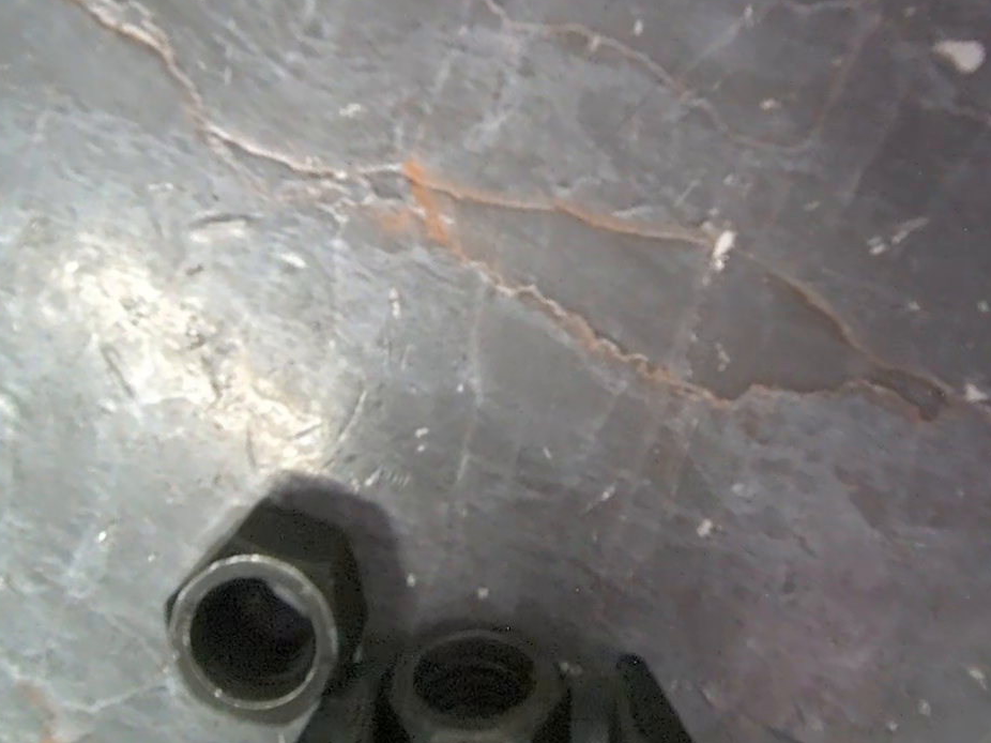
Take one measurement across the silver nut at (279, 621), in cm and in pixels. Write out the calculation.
Physical size: about 2.0 cm
Edges: (206, 557), (337, 673)
Size in pixels = sqrt((337 - 206)^2 + (673 - 557)^2) = 175 px
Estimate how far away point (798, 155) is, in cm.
8.7
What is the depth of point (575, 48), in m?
0.09
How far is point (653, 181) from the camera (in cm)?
8.8
